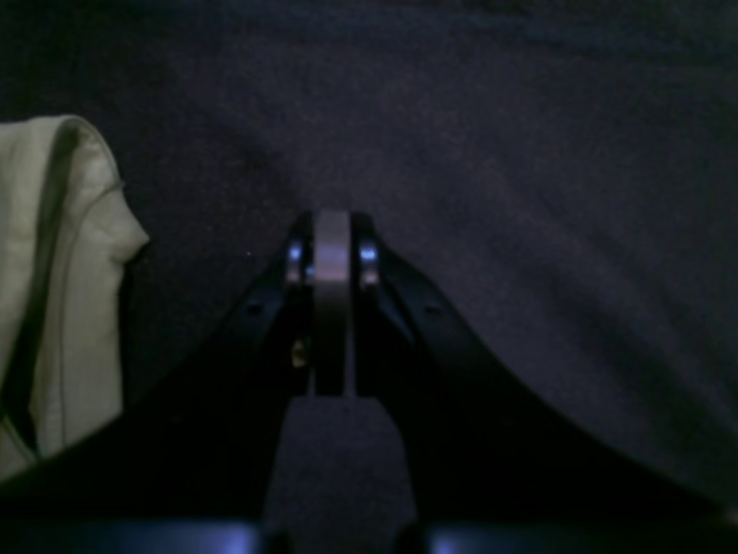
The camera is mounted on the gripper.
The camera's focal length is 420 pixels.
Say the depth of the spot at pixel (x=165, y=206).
0.15 m

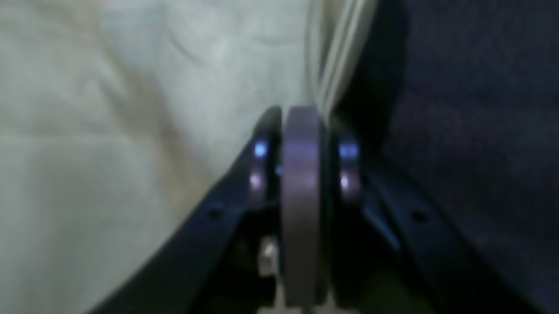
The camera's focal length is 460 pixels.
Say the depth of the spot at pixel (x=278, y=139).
0.10 m

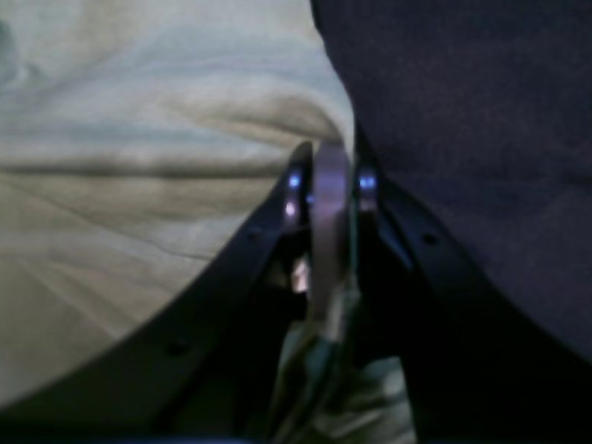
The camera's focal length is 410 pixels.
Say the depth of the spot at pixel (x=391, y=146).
0.17 m

